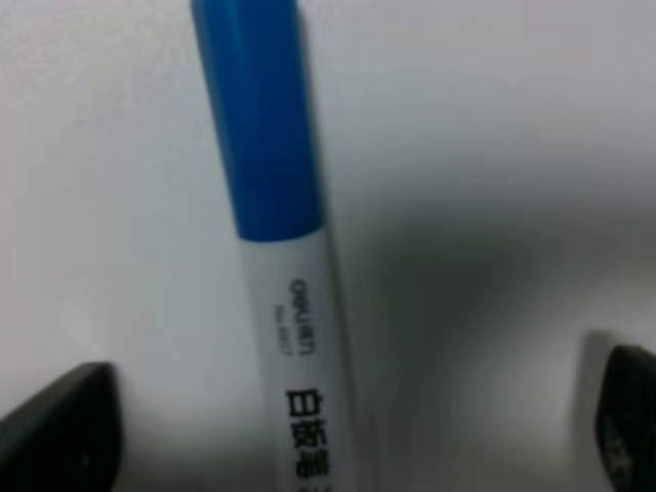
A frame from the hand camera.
Which way is the pen at (x=249, y=43) from the gripper, left or right?
Left.
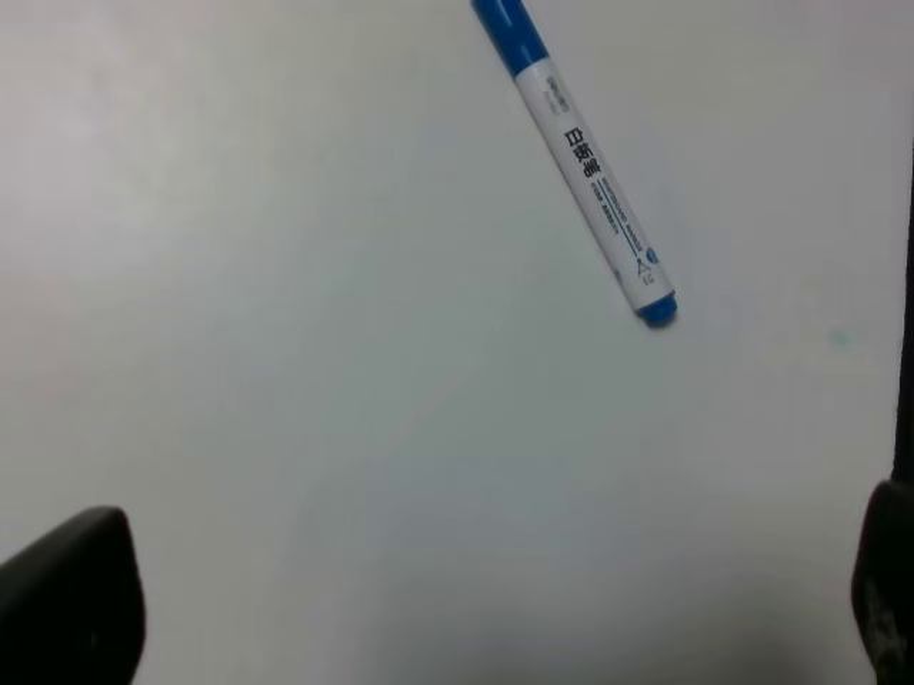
Which way is the pen at (x=620, y=236) from the gripper, left or right?
Right.
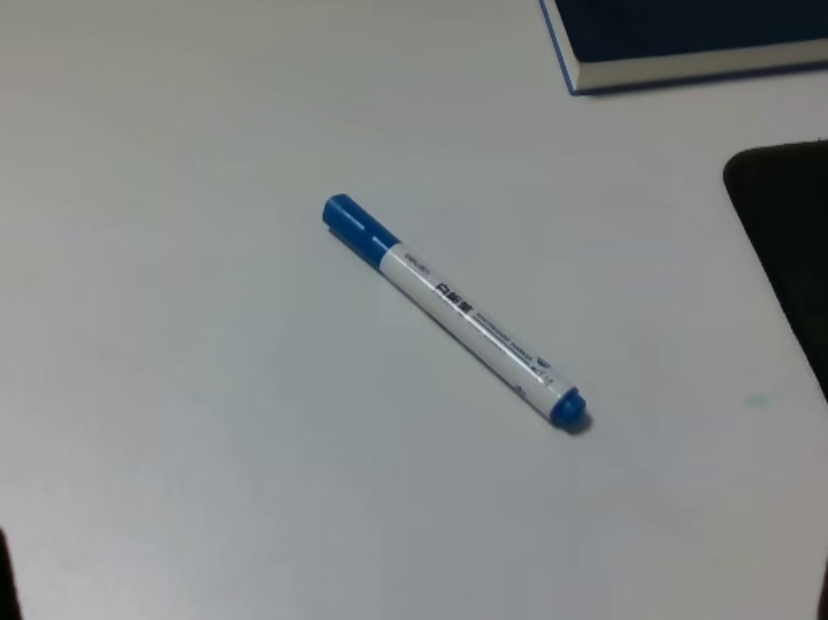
Which way is the pen at (x=493, y=344) from the gripper, left or right?
Right.
